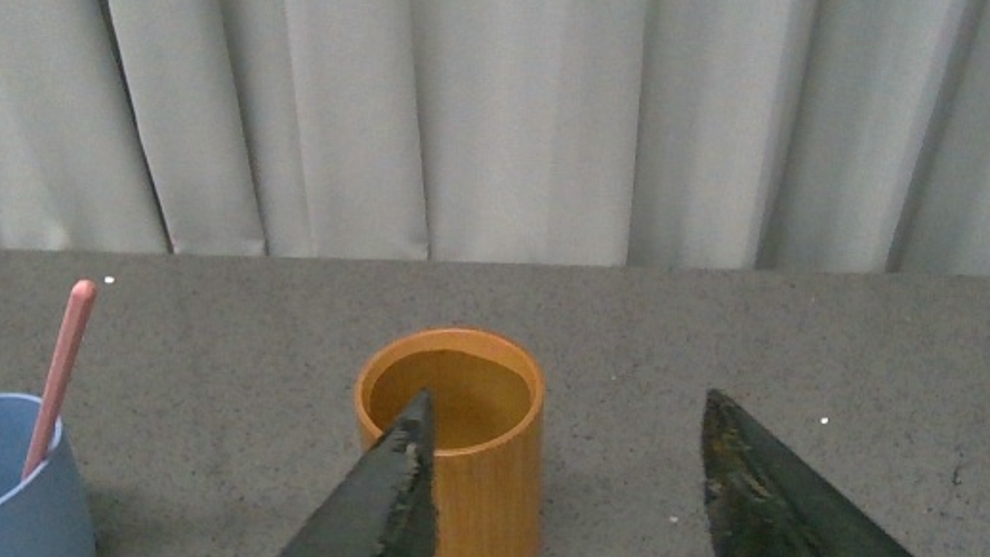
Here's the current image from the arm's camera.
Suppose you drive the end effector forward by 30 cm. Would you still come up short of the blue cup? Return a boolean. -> false
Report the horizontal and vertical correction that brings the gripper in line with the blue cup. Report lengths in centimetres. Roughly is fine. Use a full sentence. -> The lateral and vertical move bringing the gripper in line with the blue cup is 21 cm left and 20 cm down.
